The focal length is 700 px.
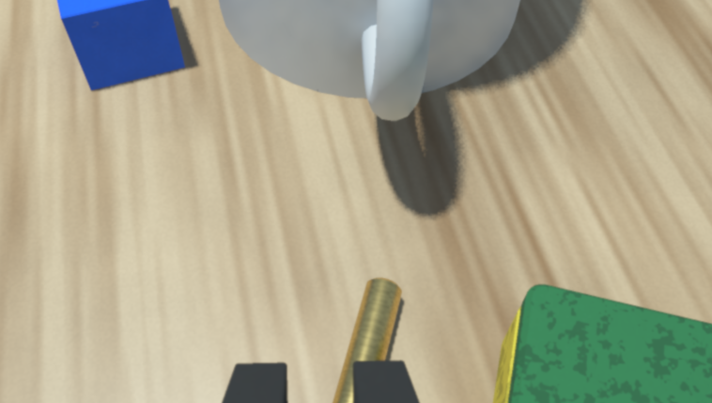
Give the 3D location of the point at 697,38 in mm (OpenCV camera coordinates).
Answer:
(98, -47, 202)

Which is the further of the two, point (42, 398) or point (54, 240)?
point (54, 240)

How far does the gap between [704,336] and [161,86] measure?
14.0 centimetres

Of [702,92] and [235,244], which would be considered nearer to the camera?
[235,244]

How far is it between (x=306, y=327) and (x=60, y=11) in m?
0.10

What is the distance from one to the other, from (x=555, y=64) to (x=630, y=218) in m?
0.05

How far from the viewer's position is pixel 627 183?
0.568ft

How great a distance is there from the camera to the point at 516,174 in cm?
17.4

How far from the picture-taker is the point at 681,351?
121 millimetres

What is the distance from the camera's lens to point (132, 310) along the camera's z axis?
15.1 cm

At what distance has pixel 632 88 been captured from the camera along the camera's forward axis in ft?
0.63

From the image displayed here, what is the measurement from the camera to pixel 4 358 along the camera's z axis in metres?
0.14

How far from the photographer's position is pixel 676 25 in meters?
0.20

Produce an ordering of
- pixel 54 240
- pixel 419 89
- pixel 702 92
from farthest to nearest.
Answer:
pixel 702 92, pixel 54 240, pixel 419 89

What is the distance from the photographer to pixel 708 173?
0.17m

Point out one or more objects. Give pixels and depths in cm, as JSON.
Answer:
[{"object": "block", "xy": [117, 23], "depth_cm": 17.2}]

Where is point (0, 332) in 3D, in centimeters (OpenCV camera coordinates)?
(-7.5, 2.7, 14.7)
